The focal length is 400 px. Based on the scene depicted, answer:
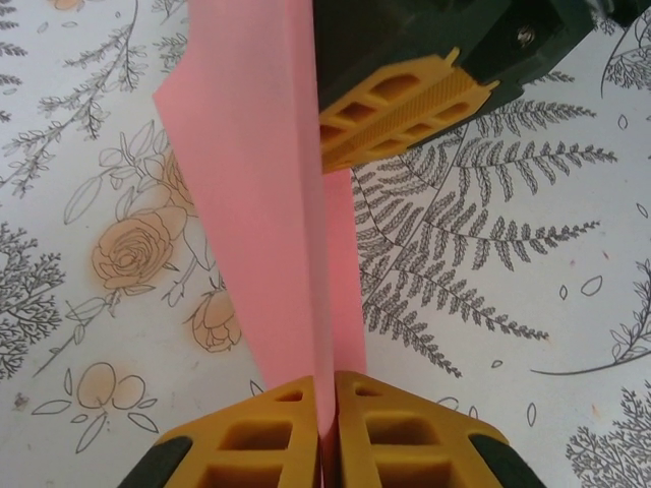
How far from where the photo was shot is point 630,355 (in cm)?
11.1

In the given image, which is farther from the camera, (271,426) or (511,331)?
(511,331)

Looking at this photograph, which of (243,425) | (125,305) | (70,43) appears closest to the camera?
(243,425)

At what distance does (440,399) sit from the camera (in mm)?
109

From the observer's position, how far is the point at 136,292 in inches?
4.98

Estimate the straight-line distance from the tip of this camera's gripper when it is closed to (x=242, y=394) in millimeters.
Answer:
31

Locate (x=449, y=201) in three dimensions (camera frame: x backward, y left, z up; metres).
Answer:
(-0.134, -0.043, 0.014)

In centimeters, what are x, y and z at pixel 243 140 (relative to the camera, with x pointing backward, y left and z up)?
(-11.3, 2.2, 2.9)

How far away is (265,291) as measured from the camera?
4.36 inches

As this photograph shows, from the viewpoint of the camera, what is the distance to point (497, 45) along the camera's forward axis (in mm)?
92

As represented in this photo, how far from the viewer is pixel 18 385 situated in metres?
0.116

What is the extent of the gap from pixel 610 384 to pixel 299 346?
0.086 meters

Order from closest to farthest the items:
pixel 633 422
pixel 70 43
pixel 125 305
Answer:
pixel 633 422, pixel 125 305, pixel 70 43

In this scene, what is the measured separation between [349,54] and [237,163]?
0.052 metres

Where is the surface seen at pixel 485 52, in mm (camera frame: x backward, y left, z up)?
(-94, -39, 46)

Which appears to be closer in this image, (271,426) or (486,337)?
(271,426)

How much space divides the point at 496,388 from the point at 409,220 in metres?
0.056

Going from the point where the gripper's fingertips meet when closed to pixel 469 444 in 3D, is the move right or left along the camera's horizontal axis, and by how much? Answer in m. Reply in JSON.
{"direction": "right", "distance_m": 0.020}

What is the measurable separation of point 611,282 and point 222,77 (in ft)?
0.436

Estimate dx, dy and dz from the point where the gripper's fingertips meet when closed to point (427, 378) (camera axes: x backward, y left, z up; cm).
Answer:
(-1.8, -2.8, -0.3)

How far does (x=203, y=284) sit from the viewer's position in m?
0.126

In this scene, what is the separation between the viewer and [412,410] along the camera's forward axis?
7.1 cm

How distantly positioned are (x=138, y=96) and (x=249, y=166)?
8.3 cm

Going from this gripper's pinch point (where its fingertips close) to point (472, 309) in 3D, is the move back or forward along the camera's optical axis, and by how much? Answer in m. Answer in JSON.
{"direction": "forward", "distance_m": 0.025}

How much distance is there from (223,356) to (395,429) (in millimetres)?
62

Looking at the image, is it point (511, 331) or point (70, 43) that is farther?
point (70, 43)

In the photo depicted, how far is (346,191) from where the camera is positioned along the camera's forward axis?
0.136 m
